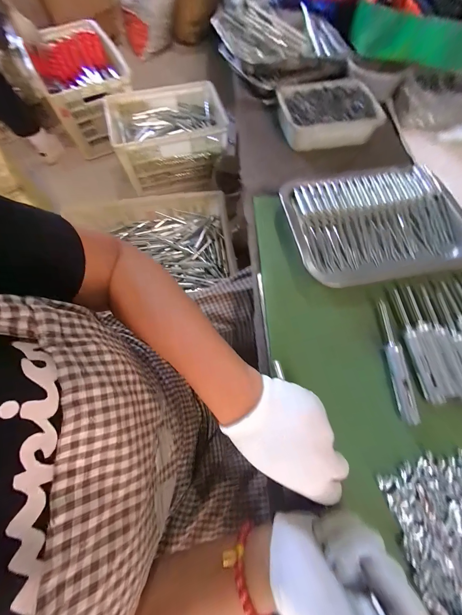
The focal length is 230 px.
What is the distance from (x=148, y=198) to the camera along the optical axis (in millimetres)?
725

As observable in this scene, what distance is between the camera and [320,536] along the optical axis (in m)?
0.207

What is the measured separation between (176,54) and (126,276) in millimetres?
2064

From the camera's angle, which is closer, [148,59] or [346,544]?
[346,544]

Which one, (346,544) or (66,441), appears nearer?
(66,441)

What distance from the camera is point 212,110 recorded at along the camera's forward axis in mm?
1050

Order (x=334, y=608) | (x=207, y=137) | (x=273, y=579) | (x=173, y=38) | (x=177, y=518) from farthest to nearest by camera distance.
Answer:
1. (x=173, y=38)
2. (x=207, y=137)
3. (x=177, y=518)
4. (x=273, y=579)
5. (x=334, y=608)

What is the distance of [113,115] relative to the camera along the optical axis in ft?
3.215

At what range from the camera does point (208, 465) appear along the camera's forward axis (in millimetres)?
392

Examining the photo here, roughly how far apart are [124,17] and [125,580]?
231.2 cm

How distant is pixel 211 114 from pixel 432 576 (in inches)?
55.76

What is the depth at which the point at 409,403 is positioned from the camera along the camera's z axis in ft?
0.861

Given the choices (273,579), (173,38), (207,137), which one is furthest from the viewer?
(173,38)

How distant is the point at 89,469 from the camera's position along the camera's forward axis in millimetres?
147

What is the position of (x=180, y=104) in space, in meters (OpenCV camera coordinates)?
(-0.225, -0.908, 1.012)

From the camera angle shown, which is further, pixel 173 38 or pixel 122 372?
pixel 173 38

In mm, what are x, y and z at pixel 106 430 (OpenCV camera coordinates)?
(-84, 84, 155)

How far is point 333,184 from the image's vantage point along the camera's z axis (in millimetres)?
353

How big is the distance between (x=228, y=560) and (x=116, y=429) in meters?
0.169

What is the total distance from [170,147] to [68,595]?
1.147m

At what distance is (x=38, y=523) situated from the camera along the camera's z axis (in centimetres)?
12.6

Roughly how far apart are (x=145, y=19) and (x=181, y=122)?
3.026 feet

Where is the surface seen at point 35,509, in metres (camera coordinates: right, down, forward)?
(-0.108, 0.111, 0.126)
